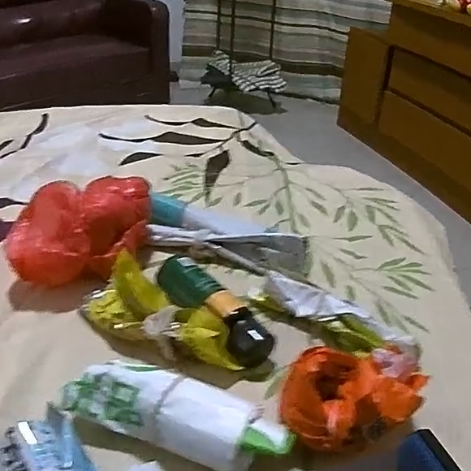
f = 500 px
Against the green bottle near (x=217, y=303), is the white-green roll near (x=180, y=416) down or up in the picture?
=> down
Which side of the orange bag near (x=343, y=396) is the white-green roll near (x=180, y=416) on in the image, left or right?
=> left
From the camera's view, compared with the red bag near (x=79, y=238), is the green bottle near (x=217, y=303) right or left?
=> right
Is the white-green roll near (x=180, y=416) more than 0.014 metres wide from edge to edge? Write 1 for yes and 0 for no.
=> 1
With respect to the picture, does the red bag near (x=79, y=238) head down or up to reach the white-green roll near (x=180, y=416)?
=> down
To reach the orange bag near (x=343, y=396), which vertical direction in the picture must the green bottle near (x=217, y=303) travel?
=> down
